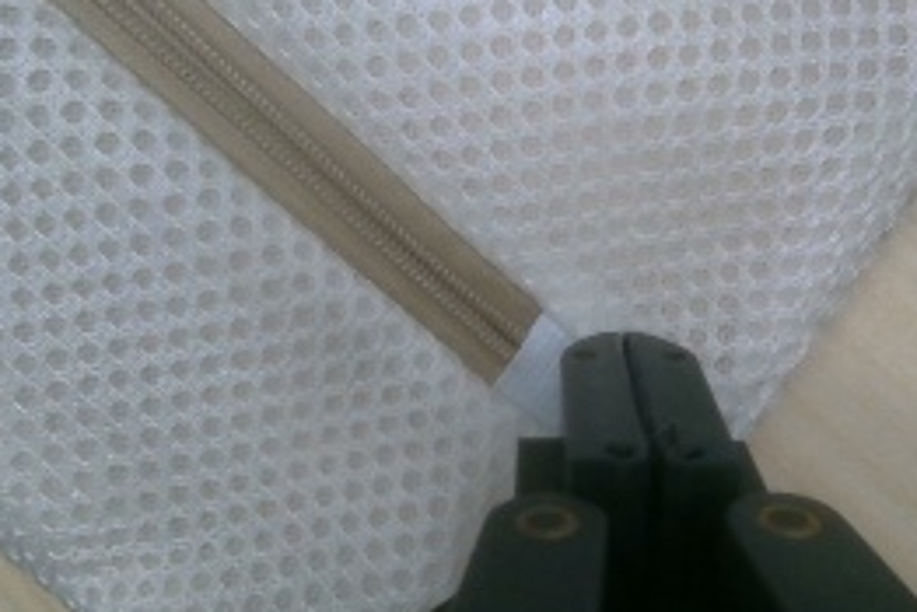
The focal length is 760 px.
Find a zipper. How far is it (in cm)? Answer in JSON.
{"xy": [285, 148], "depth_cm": 10.9}
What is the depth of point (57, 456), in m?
0.11
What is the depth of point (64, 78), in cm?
10.8
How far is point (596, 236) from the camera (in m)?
0.11
